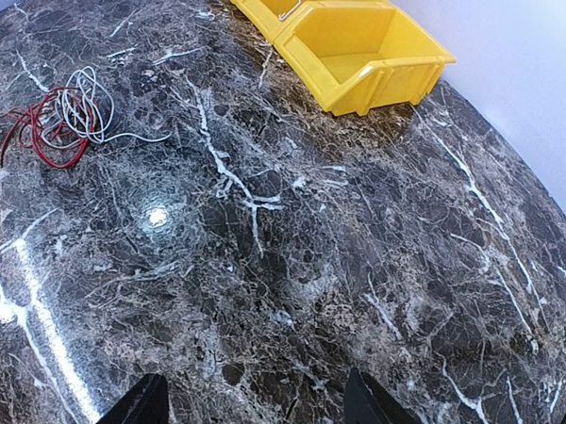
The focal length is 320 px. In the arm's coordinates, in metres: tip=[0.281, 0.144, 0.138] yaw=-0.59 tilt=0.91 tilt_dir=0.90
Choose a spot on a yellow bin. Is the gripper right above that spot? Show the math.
Yellow bin: at (361, 56)
Spot straight below the gripper: (236, 382)
Offset right in the picture: about 0.157 m
Offset up in the picture: about 0.383 m
Picture right, in the arm's axes = (cos(yaw), sin(yaw)) = (cos(-0.59), sin(-0.59)) = (0.831, -0.556)
Picture up, in the arm's axes = (-sin(yaw), cos(yaw)) = (0.556, 0.831)
Move = offset right * picture right + offset up * picture up = 0.157 * (0.831, -0.556) + 0.383 * (0.556, 0.831) = (0.343, 0.231) m
Target = tip + move = (0.281, 0.144) + (0.343, 0.231) = (0.624, 0.375) m
Length of the move = sqrt(0.343^2 + 0.231^2) = 0.414 m
Lined up (within 0.02 m)? 0.414 >= 0.02, so no
